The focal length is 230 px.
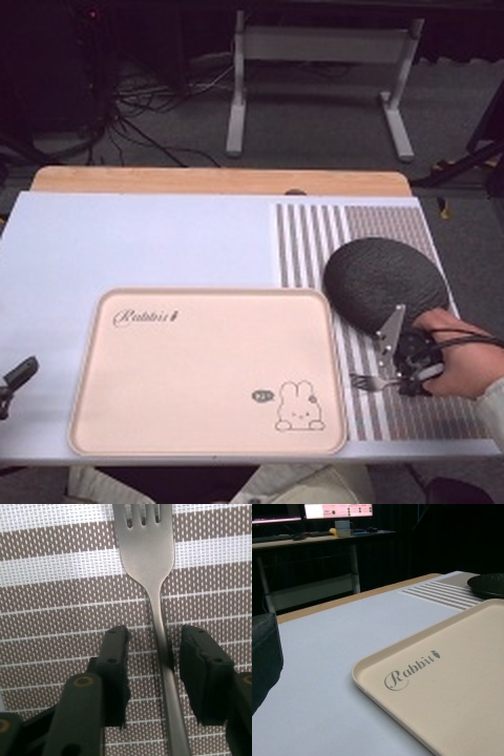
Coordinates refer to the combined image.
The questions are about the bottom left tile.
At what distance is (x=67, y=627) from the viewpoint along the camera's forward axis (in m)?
0.110

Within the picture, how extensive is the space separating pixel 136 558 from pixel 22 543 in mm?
50

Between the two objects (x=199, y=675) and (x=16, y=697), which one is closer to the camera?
(x=199, y=675)

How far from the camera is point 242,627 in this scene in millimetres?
109

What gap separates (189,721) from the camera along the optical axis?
0.121 metres

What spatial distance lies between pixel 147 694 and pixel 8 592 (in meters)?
0.084

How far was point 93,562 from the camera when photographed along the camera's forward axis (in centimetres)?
10.2

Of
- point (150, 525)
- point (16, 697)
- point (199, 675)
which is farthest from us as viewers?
point (16, 697)

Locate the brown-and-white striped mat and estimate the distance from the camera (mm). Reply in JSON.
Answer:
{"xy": [42, 609], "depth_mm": 108}

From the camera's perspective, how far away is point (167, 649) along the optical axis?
0.094m

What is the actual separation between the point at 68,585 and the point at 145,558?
0.037 metres

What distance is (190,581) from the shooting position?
0.104 metres

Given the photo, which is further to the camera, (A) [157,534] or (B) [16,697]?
(B) [16,697]

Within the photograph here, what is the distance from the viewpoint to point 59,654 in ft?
0.375

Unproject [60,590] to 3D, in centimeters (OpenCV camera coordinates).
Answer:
(-3.0, -1.8, 10.6)

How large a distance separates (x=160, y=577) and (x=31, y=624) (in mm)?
65

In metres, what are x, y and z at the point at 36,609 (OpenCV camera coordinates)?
(-0.042, -0.010, 0.108)

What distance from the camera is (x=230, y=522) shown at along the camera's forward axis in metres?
0.096
